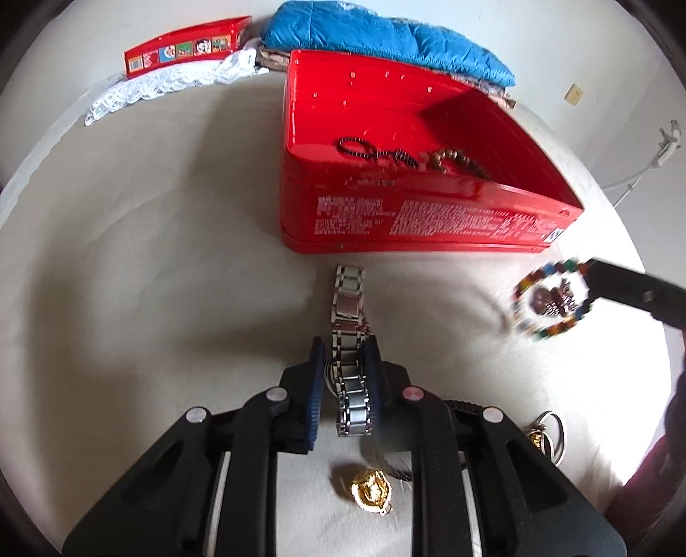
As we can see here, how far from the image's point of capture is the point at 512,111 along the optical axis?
0.462 metres

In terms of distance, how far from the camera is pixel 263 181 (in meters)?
0.181

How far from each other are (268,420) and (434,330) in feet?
0.372

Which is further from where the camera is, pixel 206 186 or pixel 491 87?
pixel 491 87

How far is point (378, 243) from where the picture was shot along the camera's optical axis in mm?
160

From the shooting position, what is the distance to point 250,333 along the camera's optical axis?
13.0 cm

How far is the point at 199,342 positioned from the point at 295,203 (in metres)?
0.088

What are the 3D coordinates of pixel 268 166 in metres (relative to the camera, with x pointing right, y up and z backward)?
(-0.061, 0.092, -0.190)

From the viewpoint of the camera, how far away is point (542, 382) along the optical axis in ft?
0.473

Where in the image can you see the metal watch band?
(349, 343)

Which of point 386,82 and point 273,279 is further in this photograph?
point 386,82

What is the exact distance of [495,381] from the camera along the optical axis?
140mm

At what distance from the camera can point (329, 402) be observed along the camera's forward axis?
12.1 cm

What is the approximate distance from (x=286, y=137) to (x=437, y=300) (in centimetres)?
12.8

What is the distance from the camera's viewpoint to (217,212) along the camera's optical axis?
6.35 inches

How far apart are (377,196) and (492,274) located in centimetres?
11.9

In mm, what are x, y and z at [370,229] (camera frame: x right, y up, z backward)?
(15, 30, -145)

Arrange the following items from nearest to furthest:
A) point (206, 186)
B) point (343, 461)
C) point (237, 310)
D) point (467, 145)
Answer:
point (343, 461) → point (237, 310) → point (206, 186) → point (467, 145)
